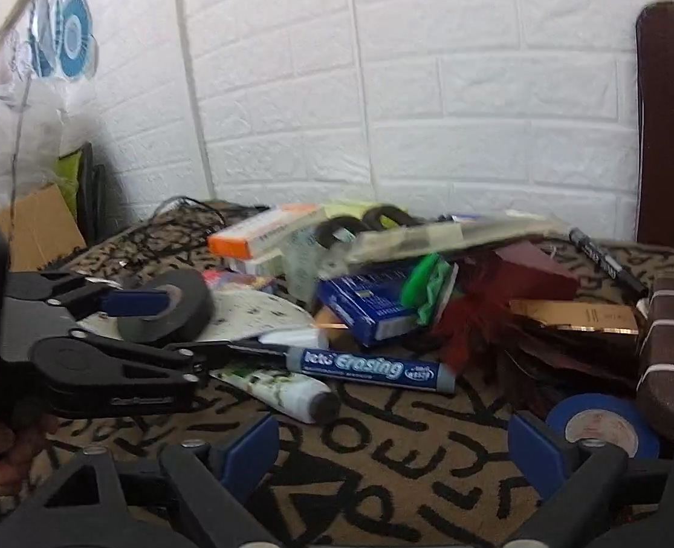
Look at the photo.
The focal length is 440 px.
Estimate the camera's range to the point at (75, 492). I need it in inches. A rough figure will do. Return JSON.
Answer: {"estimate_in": 3}
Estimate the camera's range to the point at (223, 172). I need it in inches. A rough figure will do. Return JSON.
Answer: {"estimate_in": 26}
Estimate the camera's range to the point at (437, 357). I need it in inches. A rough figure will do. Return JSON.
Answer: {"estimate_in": 9}
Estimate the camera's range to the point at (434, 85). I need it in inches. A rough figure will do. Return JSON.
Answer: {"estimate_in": 17}
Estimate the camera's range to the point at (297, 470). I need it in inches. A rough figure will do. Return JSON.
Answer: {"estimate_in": 7}
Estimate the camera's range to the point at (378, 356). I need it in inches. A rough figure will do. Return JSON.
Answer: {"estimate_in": 9}
